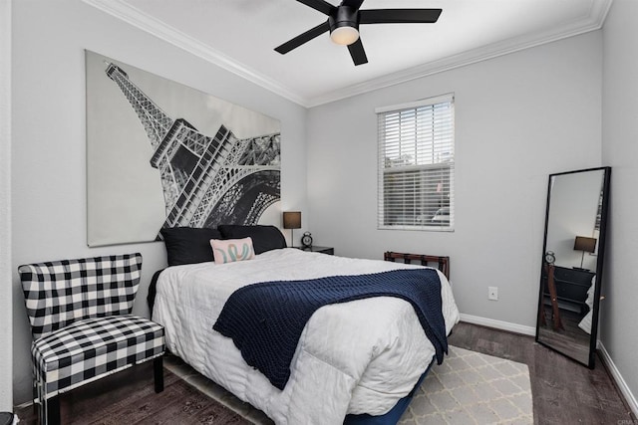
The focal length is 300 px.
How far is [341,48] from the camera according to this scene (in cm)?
301

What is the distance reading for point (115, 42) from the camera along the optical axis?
7.87 ft

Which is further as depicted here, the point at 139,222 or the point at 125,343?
the point at 139,222

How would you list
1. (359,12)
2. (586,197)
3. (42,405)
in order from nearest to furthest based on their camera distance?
(42,405), (359,12), (586,197)

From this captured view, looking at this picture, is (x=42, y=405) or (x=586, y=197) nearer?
(x=42, y=405)

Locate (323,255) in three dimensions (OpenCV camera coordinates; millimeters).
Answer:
(44, 418, 2953)

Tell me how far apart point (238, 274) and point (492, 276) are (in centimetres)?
249

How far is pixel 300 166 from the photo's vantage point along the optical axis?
4344mm

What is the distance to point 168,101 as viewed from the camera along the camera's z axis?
276 centimetres

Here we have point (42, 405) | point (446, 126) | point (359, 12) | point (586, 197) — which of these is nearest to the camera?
point (42, 405)

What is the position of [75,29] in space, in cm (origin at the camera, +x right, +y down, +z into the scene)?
(-175, -132, 218)

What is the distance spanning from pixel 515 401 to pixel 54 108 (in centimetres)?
356

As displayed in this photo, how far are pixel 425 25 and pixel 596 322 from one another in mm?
2725

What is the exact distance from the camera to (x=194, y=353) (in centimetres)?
204

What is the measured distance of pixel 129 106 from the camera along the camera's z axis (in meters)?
2.47

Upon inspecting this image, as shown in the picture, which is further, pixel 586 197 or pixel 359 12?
pixel 586 197

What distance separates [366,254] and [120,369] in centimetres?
280

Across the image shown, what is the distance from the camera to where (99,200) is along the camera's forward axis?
2.29 m

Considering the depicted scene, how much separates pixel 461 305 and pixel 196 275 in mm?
2693

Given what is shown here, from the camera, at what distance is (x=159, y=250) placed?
269 centimetres

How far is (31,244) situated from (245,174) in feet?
6.41

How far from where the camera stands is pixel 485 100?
10.1 feet

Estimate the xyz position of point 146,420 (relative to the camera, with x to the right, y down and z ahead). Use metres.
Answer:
(-0.99, 1.19, 1.73)
